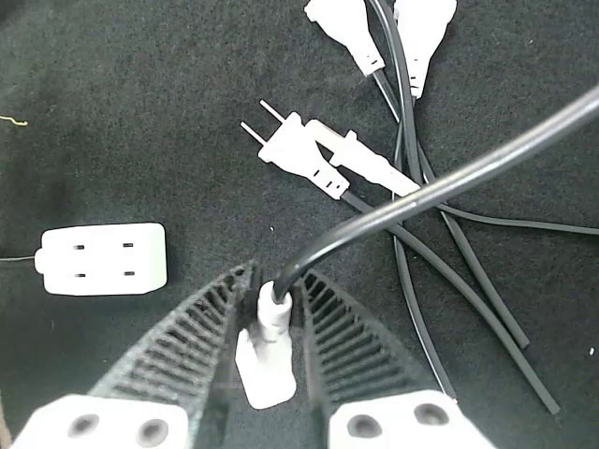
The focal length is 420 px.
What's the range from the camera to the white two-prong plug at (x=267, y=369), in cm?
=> The camera is 13.1 cm from the white two-prong plug at (x=267, y=369).
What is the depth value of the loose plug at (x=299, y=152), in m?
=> 0.177 m.
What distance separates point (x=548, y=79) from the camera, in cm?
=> Looks like 17.4 cm.
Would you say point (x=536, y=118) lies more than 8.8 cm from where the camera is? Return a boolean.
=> true
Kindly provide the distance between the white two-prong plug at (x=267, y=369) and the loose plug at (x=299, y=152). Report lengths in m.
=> About 0.088 m apart.
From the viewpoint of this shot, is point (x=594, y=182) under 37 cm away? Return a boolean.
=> true
